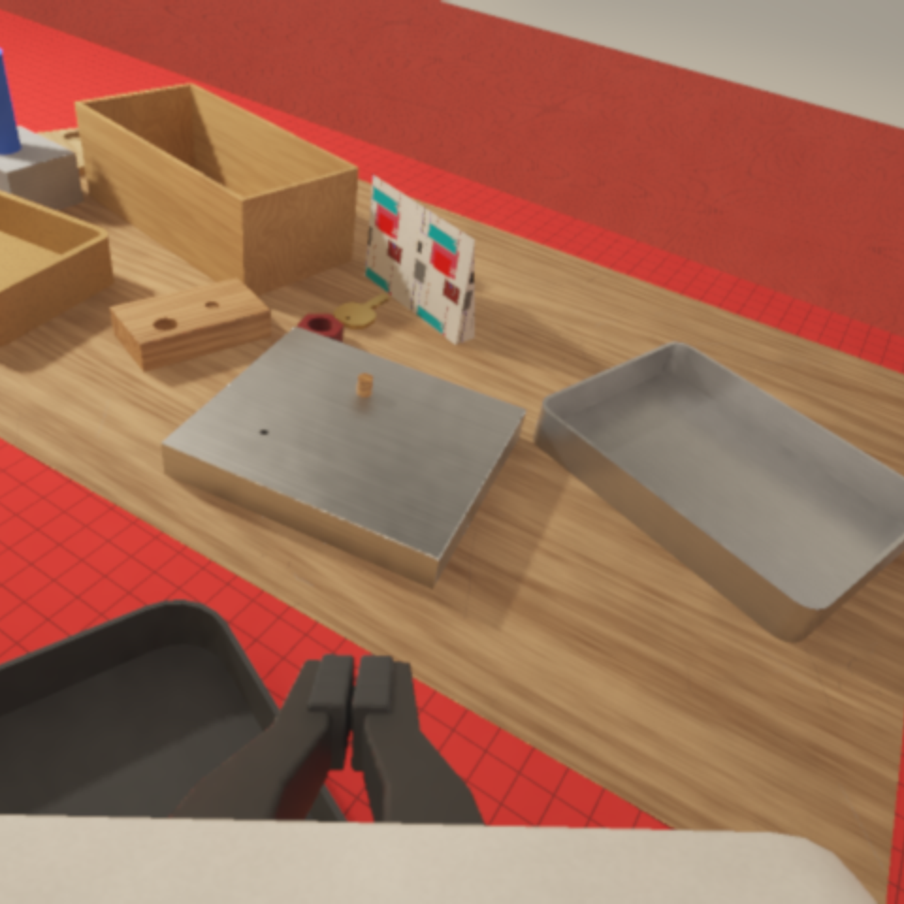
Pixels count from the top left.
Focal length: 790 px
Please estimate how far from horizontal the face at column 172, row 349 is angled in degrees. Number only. 90
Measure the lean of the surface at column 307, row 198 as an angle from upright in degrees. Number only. 0
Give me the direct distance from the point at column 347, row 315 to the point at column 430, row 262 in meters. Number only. 0.07
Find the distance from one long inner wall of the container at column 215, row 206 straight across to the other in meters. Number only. 0.09
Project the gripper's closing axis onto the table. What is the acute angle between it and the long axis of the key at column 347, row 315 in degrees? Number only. 56
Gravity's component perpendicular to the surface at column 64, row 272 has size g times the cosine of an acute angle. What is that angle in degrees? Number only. 89
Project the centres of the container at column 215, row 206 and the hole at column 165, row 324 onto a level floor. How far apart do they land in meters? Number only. 0.17
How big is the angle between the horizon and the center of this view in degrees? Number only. 40
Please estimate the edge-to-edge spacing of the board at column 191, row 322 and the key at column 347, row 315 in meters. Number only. 0.05
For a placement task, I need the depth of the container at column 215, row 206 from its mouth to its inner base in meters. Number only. 0.07
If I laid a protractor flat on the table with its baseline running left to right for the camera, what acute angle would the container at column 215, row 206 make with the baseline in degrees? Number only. 41
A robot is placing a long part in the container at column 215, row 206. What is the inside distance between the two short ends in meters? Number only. 0.19
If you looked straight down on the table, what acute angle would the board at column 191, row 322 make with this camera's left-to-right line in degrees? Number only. 39
